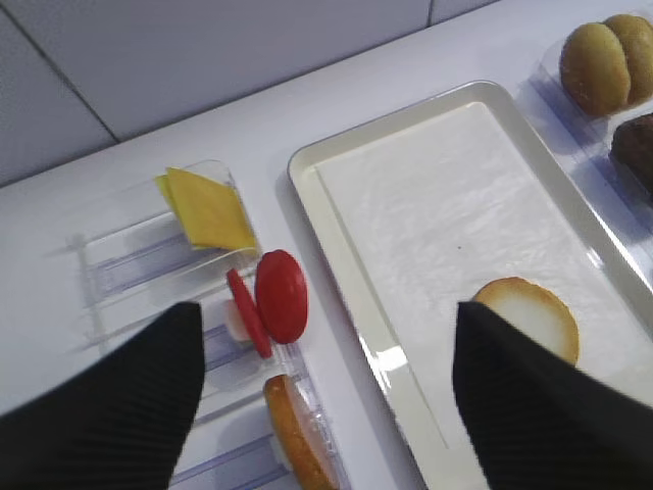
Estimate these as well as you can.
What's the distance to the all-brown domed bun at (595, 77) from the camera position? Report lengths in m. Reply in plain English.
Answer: The distance between the lens and the all-brown domed bun at (595, 77) is 0.477 m.
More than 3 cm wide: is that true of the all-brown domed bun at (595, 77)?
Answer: Yes.
